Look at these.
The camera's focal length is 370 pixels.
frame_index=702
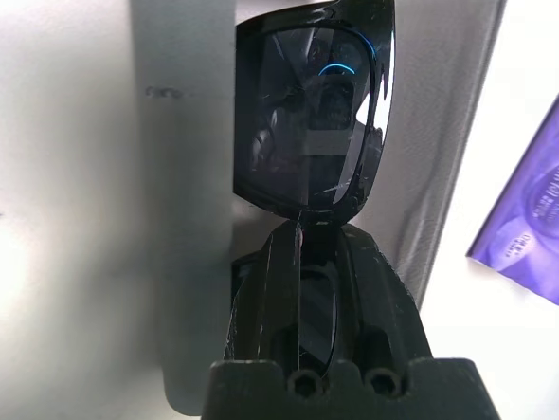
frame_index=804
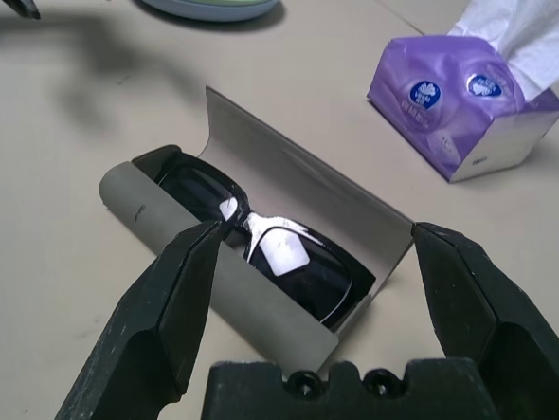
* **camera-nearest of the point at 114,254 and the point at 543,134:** The point at 114,254.
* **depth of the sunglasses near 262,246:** 0.195 m.
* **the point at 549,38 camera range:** 0.264 m.
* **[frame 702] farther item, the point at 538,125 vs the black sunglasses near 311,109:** The point at 538,125.
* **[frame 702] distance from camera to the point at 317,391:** 0.063 m.
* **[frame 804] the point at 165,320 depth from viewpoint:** 0.080 m.
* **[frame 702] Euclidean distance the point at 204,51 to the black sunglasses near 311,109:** 0.034 m.
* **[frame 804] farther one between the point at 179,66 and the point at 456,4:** The point at 456,4.
